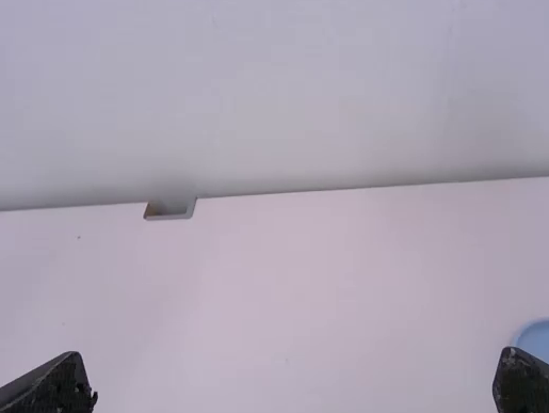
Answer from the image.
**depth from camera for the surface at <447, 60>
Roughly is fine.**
Around 40 cm

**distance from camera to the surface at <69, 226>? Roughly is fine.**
Around 54 cm

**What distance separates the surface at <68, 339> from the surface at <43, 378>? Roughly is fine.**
Around 39 cm

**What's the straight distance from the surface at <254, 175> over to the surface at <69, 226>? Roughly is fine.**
Around 24 cm

